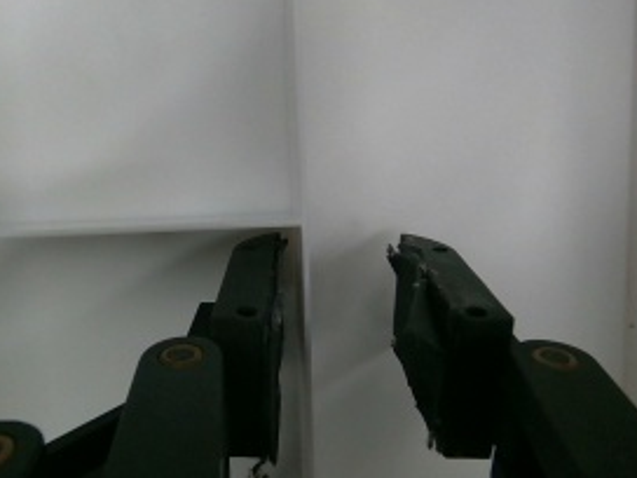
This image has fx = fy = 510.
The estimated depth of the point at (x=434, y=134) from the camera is 11.3 centimeters.
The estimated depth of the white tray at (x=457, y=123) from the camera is 11.3 centimeters.
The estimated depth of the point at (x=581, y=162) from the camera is 11.7 centimeters.
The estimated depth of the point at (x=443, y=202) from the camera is 11.5 centimeters.
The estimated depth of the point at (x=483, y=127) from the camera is 11.4 centimeters.
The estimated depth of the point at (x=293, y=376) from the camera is 11.5 centimeters.
